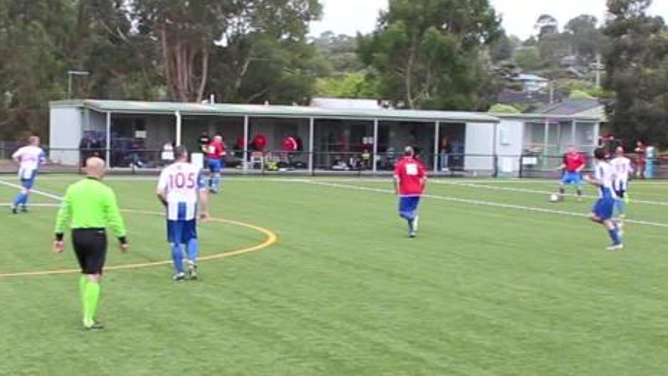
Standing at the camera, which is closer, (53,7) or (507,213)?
(507,213)

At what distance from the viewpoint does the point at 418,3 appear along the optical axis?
7629cm

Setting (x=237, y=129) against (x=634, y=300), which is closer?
(x=634, y=300)

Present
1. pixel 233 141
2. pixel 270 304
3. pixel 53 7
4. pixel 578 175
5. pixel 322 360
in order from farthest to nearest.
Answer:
1. pixel 53 7
2. pixel 233 141
3. pixel 578 175
4. pixel 270 304
5. pixel 322 360

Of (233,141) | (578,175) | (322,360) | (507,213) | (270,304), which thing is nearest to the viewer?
(322,360)

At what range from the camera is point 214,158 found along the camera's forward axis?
1236 inches

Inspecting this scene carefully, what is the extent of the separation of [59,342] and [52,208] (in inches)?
654

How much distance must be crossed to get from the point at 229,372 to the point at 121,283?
17.0ft

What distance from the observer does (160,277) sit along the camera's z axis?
563 inches

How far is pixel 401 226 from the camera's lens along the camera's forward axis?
78.0 feet

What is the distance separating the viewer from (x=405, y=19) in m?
76.6

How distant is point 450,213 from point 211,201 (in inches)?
262

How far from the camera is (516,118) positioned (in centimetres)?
6098

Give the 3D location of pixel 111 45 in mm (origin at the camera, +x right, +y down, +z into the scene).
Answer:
(-15677, -10074, 76773)

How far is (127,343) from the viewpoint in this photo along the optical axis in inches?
386

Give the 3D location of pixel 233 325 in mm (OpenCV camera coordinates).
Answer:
(-1010, 1378, 10932)

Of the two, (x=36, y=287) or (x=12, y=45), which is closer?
(x=36, y=287)

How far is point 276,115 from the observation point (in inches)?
2107

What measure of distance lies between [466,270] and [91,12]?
64.7m

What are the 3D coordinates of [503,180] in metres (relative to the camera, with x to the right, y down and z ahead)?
(7.67, -0.33, 51.25)

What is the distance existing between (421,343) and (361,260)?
6.73 metres

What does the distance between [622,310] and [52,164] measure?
41002 mm

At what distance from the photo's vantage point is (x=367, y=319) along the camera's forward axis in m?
11.5
